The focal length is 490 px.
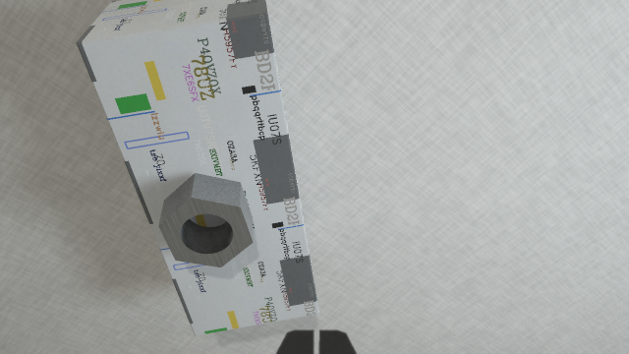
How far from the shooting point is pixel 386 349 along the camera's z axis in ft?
1.423

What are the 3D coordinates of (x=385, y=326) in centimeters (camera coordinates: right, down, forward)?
(6.1, 12.7, 41.6)

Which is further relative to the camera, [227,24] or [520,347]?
[520,347]

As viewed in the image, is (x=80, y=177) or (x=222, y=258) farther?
(x=80, y=177)

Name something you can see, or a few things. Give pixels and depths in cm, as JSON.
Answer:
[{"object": "nut", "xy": [203, 238], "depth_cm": 24.5}, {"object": "box", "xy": [212, 123], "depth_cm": 22.1}]

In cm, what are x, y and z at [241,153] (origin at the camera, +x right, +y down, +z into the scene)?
(-3.5, -1.1, 23.1)

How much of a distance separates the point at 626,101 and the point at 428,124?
0.133m

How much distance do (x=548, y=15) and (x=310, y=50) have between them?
139 mm

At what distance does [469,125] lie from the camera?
0.315 metres

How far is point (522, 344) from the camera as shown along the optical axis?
0.455 meters

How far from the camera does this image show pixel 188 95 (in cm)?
21.2

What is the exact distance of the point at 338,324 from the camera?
40.7cm

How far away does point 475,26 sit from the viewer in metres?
0.279

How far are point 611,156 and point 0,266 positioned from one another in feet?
1.405

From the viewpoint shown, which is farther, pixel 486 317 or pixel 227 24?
pixel 486 317

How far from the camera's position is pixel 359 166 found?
0.322 m

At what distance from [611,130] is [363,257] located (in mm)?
192

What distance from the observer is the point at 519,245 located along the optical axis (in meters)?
0.381
